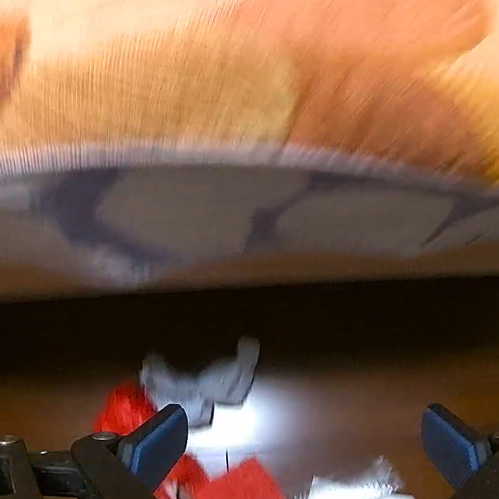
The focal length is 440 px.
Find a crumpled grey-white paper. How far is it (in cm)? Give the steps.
Location: (204, 382)
Edge pixels: (147, 396), (254, 376)
Apparent span = sqrt((254 - 147)**2 + (396 - 376)**2) = 109 px
Physical span ~ 12.1 cm
Depth = focal length * physical span / apparent span = 440 * 12.1 / 109 = 48.8 cm
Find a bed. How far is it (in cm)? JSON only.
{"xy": [309, 129], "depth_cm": 19.1}
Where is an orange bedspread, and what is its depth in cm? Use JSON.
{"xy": [221, 42], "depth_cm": 17.1}
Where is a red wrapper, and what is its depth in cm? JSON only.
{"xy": [239, 494], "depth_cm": 45.6}
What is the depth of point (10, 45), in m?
0.158
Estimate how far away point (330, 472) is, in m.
0.484
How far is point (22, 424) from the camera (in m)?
0.447
